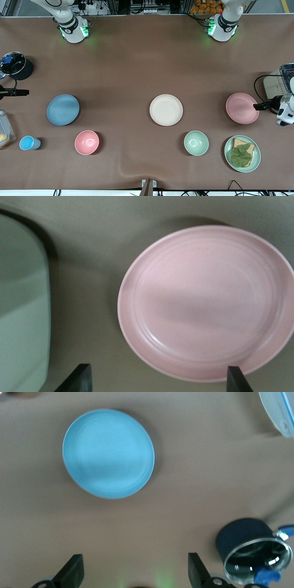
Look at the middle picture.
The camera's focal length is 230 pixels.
[request] Shift needed to aim at the pink plate at pixel <208, 302>, excluding any forward motion?
[reply] 51 millimetres to the right, 40 millimetres up
[request] How far forward of the tool tip is the pink plate at pixel <208, 302>, along the tool axis?
[reply] roughly 112 millimetres
